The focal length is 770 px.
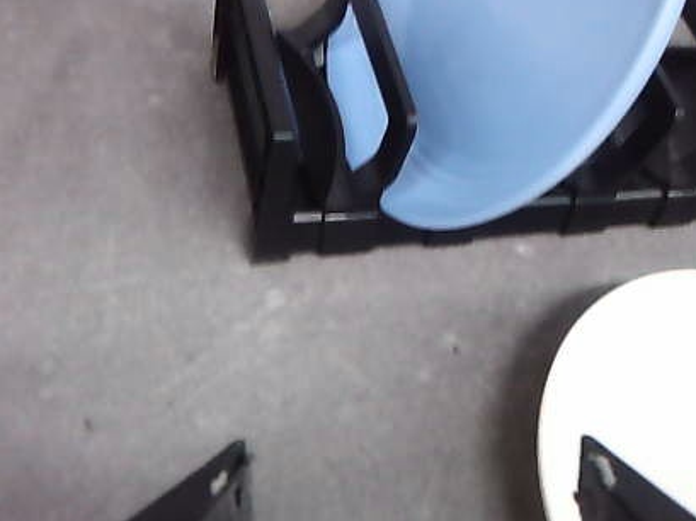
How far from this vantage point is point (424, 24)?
1.219ft

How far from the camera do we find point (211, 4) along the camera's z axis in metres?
0.42

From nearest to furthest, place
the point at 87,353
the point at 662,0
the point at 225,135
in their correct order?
the point at 662,0 < the point at 87,353 < the point at 225,135

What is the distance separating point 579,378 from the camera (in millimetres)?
314

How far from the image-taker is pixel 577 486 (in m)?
0.11

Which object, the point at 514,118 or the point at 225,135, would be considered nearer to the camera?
the point at 514,118

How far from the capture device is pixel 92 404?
28.9 cm

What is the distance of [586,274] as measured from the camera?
1.208 feet

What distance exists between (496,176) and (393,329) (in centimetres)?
8.0

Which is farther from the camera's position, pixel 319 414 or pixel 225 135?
pixel 225 135

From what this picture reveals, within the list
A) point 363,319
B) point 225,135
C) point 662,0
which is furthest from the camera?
point 225,135

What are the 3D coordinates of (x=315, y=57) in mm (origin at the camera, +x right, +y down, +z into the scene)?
(-15, -98, 378)

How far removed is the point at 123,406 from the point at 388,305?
4.52 inches

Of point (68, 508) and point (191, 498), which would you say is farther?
point (68, 508)

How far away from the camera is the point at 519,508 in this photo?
11.64 inches

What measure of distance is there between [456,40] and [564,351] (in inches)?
5.98

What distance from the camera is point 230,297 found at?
1.066 feet

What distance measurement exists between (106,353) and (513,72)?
0.643 ft

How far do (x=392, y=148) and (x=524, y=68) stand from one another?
6.2 cm

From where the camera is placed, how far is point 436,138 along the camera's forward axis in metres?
0.35

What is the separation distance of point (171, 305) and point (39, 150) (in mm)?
94

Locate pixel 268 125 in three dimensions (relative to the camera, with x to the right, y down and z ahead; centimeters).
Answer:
(-2.8, -4.8, 28.0)

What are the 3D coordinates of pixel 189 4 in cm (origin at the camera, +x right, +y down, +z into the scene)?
(-8.2, -13.4, 41.7)
